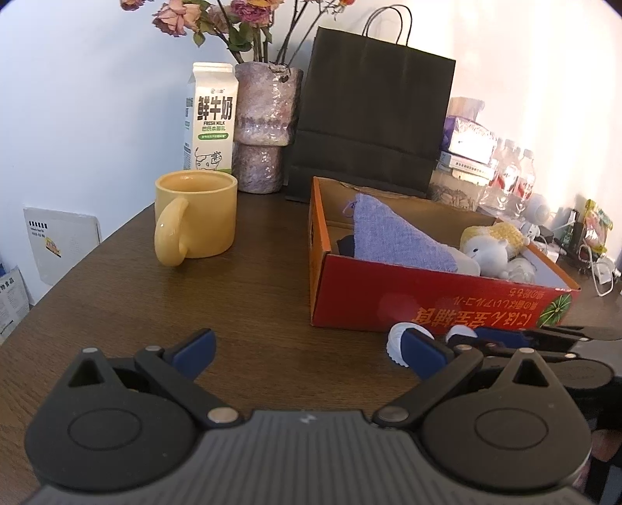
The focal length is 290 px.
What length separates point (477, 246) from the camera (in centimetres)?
32.3

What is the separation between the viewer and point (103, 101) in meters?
0.517

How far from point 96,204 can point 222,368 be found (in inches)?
29.58

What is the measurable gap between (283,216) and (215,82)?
0.810 ft

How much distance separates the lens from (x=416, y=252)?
26.2 cm

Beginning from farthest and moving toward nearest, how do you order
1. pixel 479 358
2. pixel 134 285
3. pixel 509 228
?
pixel 509 228, pixel 134 285, pixel 479 358

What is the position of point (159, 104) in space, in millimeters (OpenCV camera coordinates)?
(-341, -356, 532)

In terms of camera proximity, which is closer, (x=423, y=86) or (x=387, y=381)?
(x=387, y=381)

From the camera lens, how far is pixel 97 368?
67 millimetres

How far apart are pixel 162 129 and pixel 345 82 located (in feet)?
1.387

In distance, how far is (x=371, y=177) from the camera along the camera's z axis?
0.500m

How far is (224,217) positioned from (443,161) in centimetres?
38.3

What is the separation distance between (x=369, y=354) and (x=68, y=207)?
0.932 m

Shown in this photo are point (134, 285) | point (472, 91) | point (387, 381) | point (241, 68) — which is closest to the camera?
point (387, 381)

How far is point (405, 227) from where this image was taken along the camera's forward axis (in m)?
0.290

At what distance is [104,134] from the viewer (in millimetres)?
560

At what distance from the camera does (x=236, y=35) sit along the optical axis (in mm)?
373

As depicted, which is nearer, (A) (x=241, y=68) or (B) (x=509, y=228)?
(B) (x=509, y=228)

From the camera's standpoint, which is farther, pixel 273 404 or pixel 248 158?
pixel 248 158

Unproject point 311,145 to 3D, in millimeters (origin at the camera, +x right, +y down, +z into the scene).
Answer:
(5, -199, 480)

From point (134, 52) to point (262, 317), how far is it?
27.25 inches

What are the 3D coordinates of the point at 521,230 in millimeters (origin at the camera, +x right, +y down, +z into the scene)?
(558, -76, 609)

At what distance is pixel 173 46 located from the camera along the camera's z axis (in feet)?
1.526
